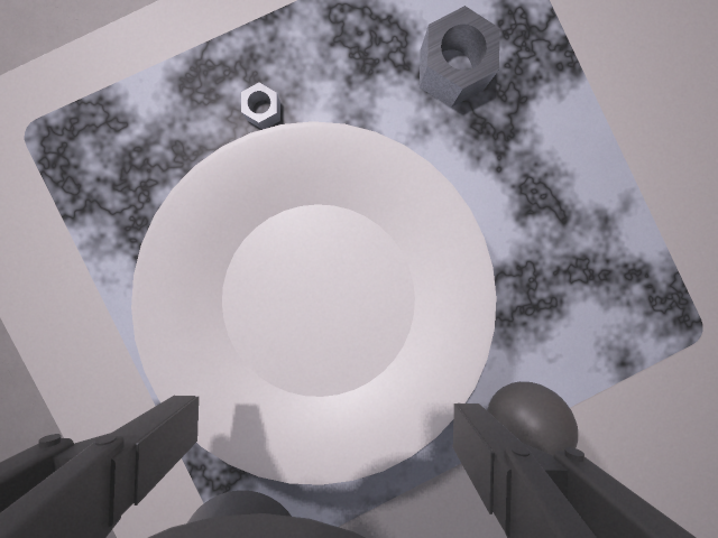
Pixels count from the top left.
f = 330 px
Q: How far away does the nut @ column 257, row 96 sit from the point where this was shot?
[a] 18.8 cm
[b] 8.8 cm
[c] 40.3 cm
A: [a] 18.8 cm
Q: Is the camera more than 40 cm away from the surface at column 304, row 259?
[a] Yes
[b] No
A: [b] No
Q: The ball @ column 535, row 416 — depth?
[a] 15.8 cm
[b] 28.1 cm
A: [a] 15.8 cm
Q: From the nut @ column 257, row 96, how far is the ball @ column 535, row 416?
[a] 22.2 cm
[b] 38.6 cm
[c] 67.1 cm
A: [a] 22.2 cm
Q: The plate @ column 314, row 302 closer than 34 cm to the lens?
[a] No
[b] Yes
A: [b] Yes
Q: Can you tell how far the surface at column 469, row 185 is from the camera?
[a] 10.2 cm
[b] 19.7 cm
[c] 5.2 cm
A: [b] 19.7 cm
